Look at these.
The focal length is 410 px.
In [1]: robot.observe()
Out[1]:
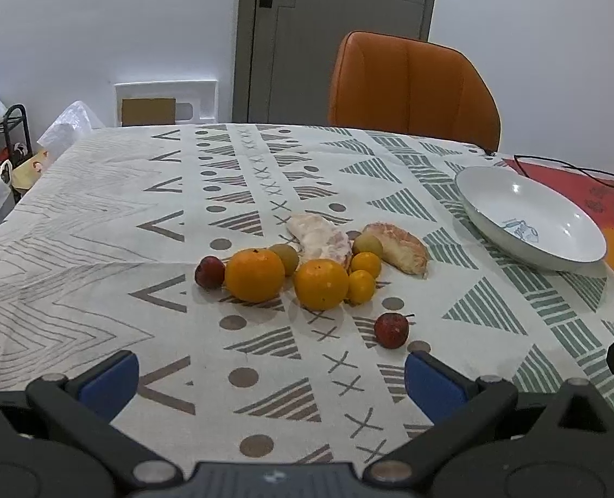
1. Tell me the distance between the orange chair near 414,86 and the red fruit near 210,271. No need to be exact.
808 millimeters.
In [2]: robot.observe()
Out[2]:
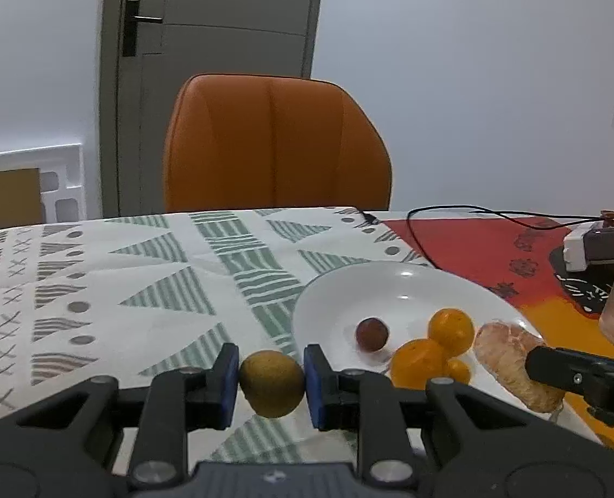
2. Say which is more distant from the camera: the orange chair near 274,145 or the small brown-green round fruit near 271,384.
The orange chair.
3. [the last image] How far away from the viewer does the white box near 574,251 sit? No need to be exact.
500 millimeters.
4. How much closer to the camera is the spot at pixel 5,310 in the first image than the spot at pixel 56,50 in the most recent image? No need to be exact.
916 millimeters.
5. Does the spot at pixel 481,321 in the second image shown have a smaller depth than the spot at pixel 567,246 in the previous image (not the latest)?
Yes.
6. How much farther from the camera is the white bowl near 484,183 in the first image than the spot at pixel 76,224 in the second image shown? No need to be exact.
68 millimeters.
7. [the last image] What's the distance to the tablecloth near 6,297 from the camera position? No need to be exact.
276 millimeters.
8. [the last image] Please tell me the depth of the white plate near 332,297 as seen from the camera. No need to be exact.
312 millimeters.
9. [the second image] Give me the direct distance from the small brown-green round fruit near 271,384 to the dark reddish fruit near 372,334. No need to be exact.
173 millimeters.
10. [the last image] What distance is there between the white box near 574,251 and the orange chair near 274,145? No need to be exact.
570 millimeters.
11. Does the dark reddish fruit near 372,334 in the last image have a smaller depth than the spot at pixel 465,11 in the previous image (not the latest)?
Yes.
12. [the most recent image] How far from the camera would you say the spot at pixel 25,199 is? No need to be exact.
1288 millimeters.
